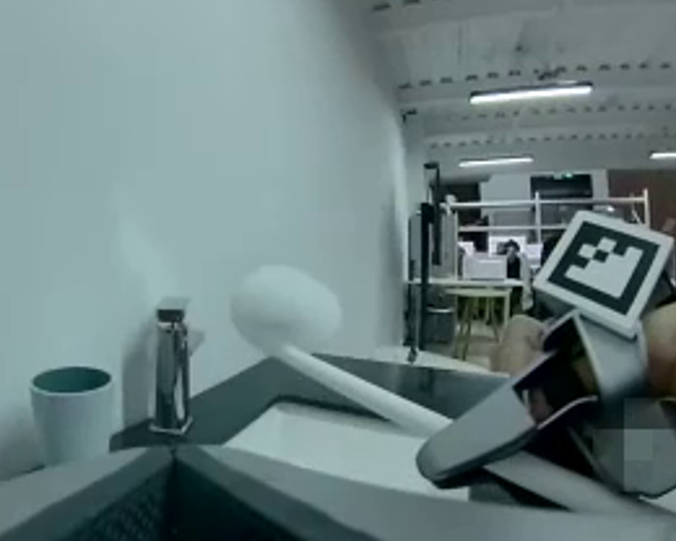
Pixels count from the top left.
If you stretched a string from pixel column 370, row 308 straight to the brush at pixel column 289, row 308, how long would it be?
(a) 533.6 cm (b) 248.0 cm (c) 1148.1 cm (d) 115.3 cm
(b) 248.0 cm
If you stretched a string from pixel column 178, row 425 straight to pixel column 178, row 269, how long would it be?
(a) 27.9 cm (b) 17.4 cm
(a) 27.9 cm
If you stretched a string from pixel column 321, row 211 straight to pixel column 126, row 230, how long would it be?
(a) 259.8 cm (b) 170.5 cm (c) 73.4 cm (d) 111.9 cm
(d) 111.9 cm
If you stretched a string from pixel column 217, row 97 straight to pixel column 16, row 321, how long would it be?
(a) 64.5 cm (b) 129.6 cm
(a) 64.5 cm
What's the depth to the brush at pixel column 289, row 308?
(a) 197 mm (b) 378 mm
(b) 378 mm
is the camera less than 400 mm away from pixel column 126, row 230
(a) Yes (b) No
(b) No
